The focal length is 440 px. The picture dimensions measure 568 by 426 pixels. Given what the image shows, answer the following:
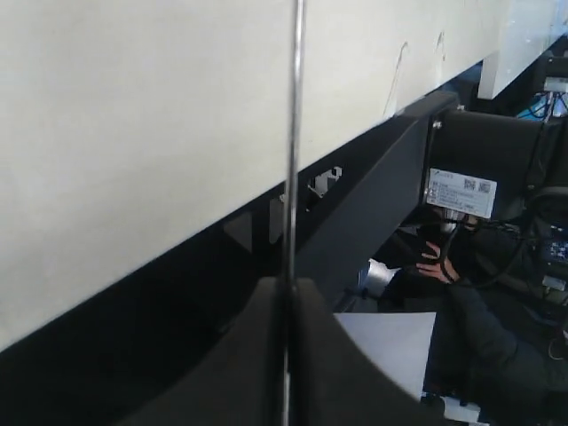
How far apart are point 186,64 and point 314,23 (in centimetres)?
10.4

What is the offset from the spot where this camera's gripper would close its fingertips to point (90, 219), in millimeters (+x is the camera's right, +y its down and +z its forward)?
(-71, -22, 40)

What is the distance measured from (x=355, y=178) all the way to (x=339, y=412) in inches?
13.34

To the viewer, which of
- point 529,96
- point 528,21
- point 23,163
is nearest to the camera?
point 23,163

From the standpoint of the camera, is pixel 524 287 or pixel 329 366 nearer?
pixel 329 366

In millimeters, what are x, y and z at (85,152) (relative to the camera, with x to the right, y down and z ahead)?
(-68, -14, 152)

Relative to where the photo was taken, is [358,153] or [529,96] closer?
[358,153]

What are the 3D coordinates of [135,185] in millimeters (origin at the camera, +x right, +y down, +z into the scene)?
(-58, -3, 172)

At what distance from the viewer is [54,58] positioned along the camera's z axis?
0.14 meters

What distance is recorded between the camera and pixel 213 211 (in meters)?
0.21

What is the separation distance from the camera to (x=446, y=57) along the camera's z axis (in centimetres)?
48.4

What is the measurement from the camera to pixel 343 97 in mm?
303

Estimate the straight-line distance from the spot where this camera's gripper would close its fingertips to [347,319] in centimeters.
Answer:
20.5

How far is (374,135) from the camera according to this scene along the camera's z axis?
392 mm

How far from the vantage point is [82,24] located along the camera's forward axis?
143 millimetres

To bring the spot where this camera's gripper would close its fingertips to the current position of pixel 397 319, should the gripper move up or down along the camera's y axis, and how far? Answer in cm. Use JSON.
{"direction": "down", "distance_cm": 5.1}

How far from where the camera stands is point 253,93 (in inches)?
8.72

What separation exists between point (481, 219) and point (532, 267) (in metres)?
1.18

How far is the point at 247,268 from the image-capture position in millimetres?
423

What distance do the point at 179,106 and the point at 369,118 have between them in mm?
200

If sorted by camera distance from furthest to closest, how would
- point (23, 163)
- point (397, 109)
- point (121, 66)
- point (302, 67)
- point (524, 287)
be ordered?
point (524, 287)
point (397, 109)
point (302, 67)
point (121, 66)
point (23, 163)

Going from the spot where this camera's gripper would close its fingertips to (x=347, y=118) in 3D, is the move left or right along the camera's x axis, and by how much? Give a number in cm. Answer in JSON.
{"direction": "right", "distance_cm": 4.5}

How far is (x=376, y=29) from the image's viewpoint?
1.068ft

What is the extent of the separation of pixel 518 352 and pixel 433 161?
1.19 metres

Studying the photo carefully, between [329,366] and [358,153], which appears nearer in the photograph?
[329,366]

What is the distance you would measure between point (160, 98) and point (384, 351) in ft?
0.66

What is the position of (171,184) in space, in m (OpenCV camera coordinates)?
(-0.048, -0.004, 0.188)
